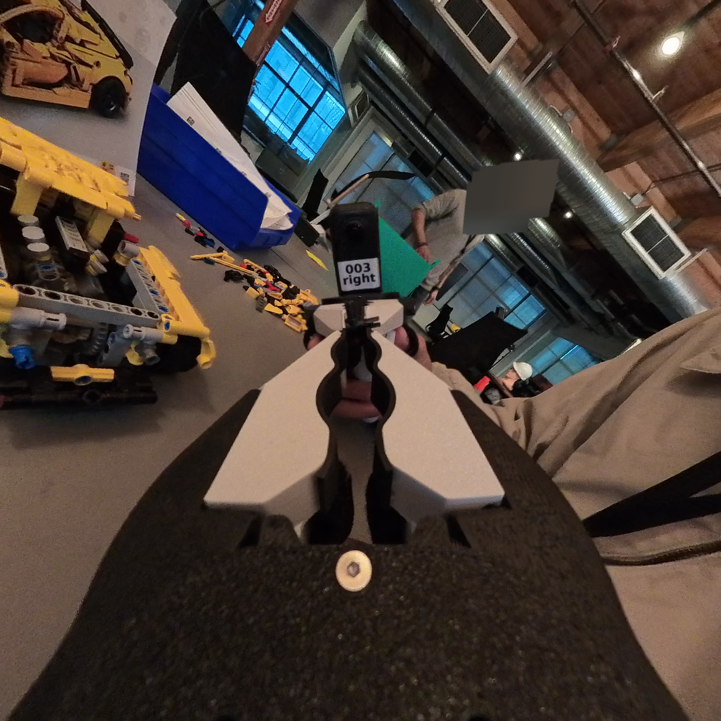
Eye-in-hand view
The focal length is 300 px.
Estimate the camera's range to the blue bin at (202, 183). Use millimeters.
441 millimeters.
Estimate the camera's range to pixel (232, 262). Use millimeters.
444 millimeters.
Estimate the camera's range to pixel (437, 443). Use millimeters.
77 millimeters.
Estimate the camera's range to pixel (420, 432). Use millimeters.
81 millimeters.
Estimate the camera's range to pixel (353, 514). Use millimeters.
234 millimeters.
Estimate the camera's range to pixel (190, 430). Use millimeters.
190 millimeters.
